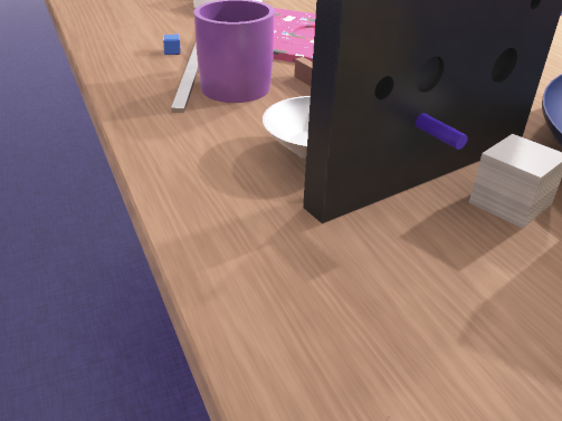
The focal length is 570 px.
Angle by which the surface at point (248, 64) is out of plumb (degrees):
2
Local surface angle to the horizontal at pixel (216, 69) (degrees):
88
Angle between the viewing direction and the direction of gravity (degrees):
54
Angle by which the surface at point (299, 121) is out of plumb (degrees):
46
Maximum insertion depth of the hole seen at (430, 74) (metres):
0.004
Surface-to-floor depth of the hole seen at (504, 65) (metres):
0.008
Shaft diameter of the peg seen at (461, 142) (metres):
0.010
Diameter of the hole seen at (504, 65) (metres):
0.025
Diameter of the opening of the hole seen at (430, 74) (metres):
0.023
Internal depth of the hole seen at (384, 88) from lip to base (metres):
0.009
